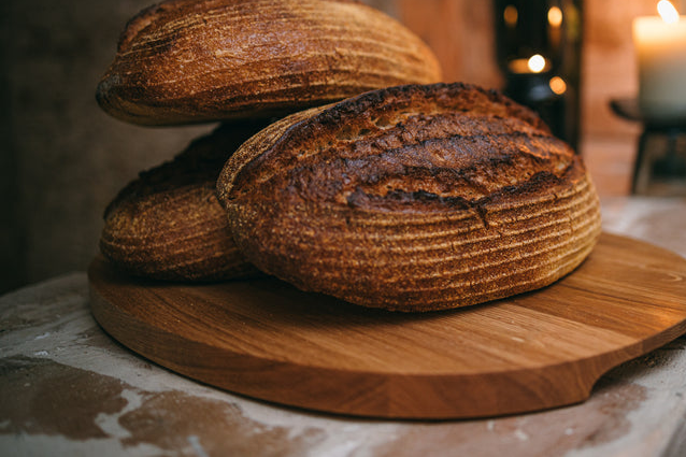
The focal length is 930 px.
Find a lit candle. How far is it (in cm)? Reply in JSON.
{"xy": [670, 61], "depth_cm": 95.0}
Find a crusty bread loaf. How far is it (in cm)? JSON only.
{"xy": [411, 200], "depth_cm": 60.2}
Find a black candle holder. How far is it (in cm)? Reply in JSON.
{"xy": [670, 147], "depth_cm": 96.7}
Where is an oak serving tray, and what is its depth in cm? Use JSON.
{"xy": [412, 345], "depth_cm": 57.3}
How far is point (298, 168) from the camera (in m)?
0.605
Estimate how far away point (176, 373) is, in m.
0.596
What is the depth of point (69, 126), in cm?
116.6
